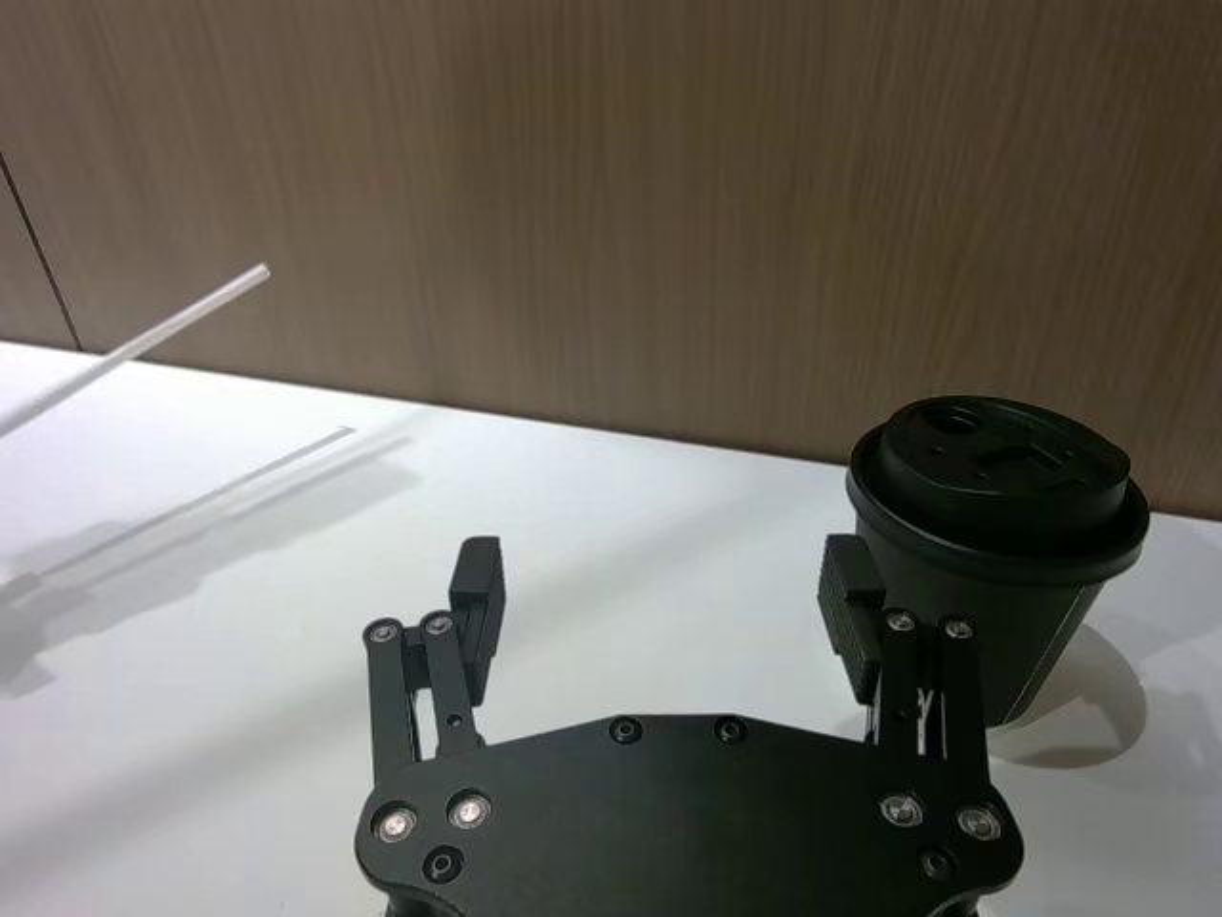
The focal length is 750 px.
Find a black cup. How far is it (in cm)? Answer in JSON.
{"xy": [999, 511], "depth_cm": 21.2}
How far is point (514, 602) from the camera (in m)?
0.343
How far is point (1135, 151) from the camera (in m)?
0.314
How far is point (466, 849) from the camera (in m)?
0.106
